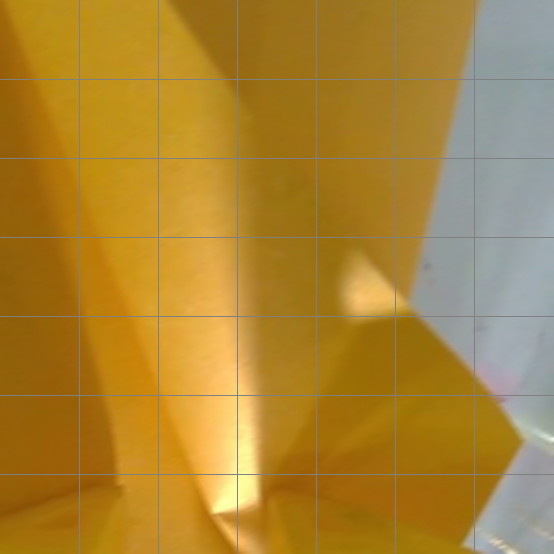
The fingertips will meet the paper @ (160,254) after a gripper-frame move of 0.00 m left, 0.04 m up and 0.00 m forward.
